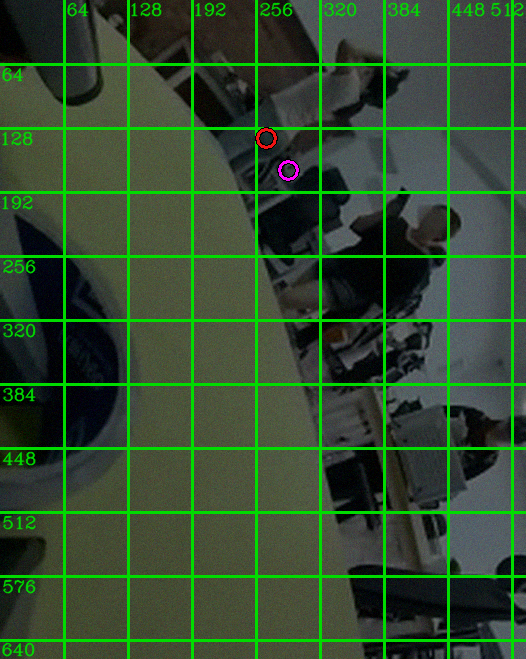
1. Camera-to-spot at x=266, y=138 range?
about 222.9 centimetres
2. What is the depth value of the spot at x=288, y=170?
about 305.9 centimetres
